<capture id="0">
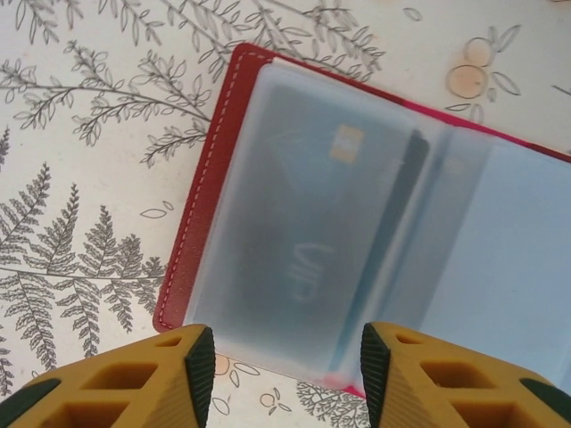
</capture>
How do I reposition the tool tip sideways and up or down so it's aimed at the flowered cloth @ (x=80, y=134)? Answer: Jog 0.074 m left and 0.042 m up.
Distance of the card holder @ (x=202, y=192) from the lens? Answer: The card holder @ (x=202, y=192) sits about 0.124 m away.
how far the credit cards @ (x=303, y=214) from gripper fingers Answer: About 0.043 m straight-line.
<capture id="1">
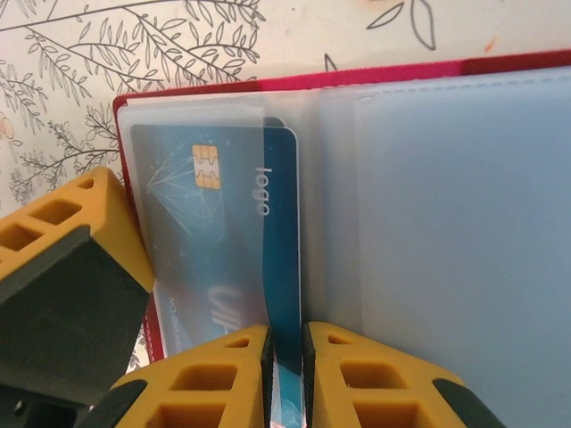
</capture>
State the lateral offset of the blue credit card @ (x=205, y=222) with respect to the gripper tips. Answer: Should be 0.023 m left.
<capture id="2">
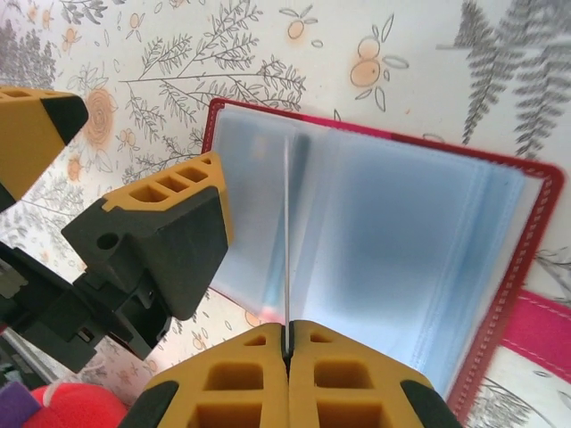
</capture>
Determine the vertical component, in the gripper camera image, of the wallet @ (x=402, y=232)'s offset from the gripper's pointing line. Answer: 0.004 m up in the wrist view.
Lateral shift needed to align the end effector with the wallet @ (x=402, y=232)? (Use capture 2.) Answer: 0.045 m right, approximately.
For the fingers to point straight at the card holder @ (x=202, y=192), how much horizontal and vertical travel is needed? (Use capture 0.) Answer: Go 0.030 m left and 0.024 m up.
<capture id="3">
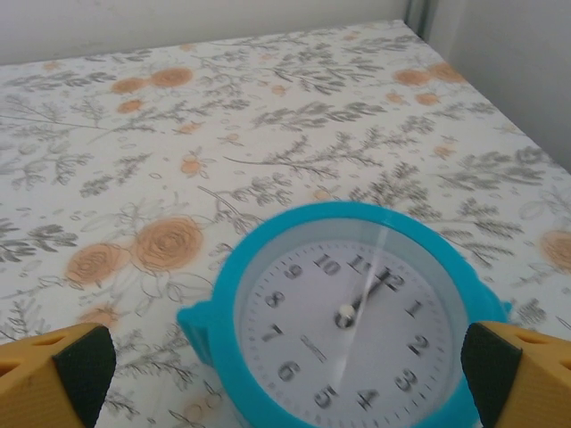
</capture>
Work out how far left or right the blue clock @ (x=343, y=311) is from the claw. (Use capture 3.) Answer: Should be 0.022 m right.
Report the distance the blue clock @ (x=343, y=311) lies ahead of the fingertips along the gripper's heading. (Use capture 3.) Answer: About 0.039 m, forward only.
